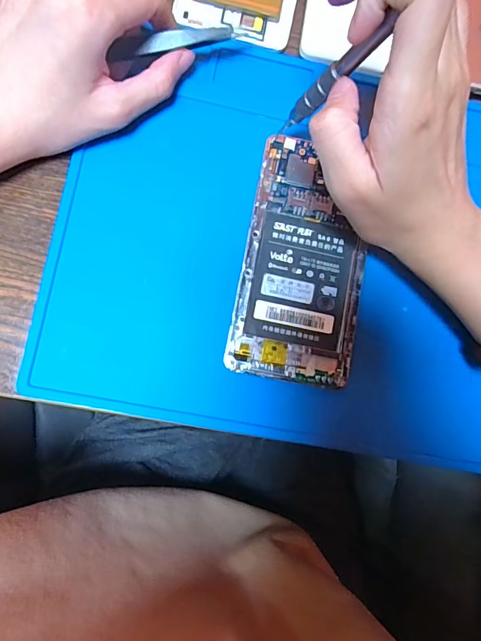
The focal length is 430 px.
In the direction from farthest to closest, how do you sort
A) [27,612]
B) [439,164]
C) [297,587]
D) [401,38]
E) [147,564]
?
[297,587]
[147,564]
[27,612]
[439,164]
[401,38]

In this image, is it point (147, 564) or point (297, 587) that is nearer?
point (147, 564)

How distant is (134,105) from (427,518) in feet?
1.697

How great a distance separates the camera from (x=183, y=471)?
44.8cm

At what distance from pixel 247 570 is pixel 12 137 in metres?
0.357

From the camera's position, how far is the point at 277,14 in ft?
0.859

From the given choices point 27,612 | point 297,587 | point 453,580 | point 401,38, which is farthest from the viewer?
point 453,580

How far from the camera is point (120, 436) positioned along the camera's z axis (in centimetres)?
45.4

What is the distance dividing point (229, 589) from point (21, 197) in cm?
32.2

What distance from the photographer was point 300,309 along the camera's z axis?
0.802 feet

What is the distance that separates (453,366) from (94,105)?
0.817 ft

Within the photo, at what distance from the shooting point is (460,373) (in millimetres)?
257

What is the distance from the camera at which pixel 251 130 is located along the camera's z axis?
25.9 centimetres

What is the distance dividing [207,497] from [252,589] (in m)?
0.088

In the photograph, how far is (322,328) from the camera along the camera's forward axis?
244mm

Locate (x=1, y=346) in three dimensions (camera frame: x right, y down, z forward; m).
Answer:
(-0.129, 0.014, 0.230)

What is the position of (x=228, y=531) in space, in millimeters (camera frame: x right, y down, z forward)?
(-11, 191, 384)

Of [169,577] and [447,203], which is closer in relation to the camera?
[447,203]

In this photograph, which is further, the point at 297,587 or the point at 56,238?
the point at 297,587

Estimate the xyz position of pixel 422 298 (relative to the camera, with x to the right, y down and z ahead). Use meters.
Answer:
(0.110, -0.013, 0.257)

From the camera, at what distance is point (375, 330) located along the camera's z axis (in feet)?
0.827

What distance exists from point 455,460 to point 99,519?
24.6 cm

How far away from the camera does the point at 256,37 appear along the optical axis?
26.2 cm
